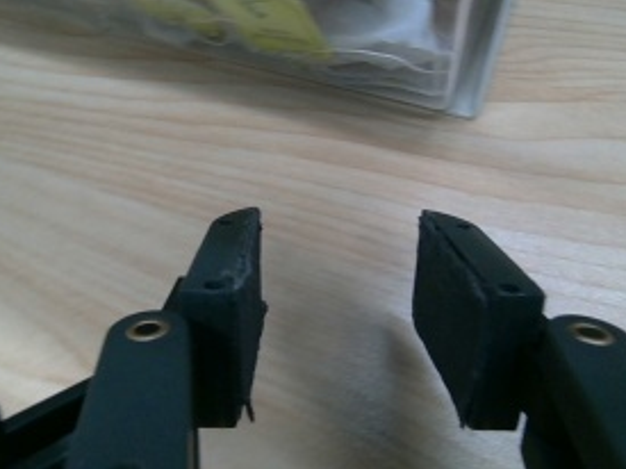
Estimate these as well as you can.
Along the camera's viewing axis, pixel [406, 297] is 12 centimetres out.
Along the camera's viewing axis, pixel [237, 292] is 7 centimetres out.
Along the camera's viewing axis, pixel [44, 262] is 13 centimetres out.
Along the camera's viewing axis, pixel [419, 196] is 14 centimetres out.
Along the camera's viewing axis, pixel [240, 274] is 8 centimetres out.
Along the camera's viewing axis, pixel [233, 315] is 7 centimetres out.
